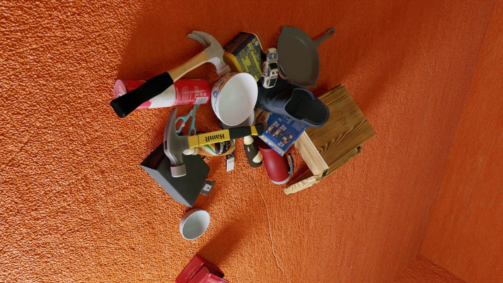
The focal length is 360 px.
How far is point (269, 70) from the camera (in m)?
0.992
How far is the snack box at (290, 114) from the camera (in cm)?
114.2
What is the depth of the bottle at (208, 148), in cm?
101.5
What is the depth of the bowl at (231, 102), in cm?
95.9
